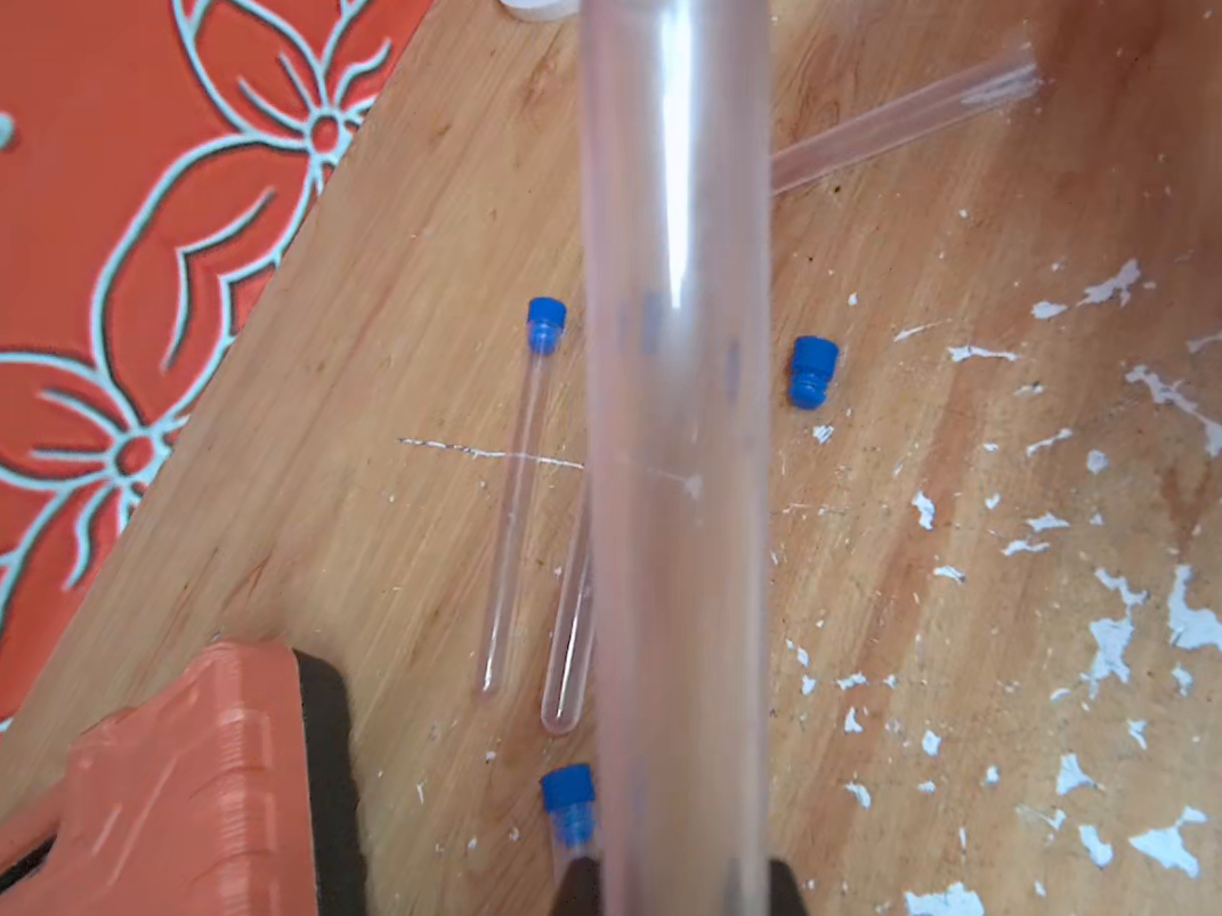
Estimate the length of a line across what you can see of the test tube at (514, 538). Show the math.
Actual size ≈ 15.7 cm
Edges: (492, 691), (549, 297)
Apparent size = √((549 - 492)² + (691 - 297)²) = 398 px
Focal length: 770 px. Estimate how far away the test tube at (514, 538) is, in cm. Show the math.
Distance = focal length × actual size / apparent size = 770 × 15.7 / 398 = 30.4 cm
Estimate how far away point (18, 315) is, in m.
0.42
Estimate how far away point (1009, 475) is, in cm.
22.8
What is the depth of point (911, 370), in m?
0.26
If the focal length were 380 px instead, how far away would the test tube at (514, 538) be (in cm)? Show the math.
Distance = focal length × actual size / apparent size = 380 × 15.7 / 398 = 15.0 cm
